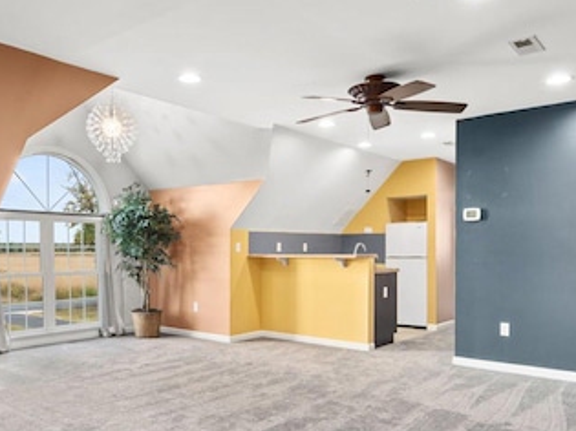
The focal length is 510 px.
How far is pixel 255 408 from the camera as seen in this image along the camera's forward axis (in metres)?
3.89

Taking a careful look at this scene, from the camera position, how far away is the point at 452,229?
8.46 metres

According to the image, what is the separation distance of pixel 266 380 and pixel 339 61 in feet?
9.42

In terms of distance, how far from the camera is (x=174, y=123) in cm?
643

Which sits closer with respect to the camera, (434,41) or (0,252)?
(434,41)

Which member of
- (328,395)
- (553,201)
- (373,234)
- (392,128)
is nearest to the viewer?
(328,395)

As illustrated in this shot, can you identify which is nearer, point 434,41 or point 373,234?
point 434,41

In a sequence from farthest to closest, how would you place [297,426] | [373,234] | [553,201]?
1. [373,234]
2. [553,201]
3. [297,426]

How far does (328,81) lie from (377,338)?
3.34 m

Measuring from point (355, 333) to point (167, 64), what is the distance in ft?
12.8

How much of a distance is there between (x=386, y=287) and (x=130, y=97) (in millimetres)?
4024

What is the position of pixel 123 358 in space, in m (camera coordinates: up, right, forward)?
(-1.65, -1.89, 5.68)

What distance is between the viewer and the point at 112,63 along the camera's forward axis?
3846 mm

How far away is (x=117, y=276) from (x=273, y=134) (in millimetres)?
3264

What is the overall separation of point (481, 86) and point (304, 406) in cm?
306

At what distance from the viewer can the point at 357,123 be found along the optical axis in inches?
233

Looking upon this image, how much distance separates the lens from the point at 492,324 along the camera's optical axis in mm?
5291

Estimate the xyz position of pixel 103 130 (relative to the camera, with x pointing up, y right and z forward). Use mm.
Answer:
(718, -1593, 4387)

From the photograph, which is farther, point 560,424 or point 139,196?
point 139,196

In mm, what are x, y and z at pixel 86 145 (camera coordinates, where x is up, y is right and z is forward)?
(964, -2816, 7098)

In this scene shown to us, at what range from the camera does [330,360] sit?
5.61 metres

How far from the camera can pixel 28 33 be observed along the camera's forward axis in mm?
3302

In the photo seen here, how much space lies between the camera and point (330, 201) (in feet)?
26.3
